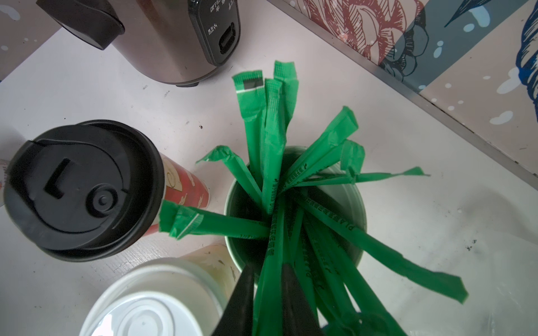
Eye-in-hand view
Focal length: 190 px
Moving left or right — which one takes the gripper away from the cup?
right
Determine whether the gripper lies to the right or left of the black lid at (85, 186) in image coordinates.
right
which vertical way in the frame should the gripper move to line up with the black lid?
up
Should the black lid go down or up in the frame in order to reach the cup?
down
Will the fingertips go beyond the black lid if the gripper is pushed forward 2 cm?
No
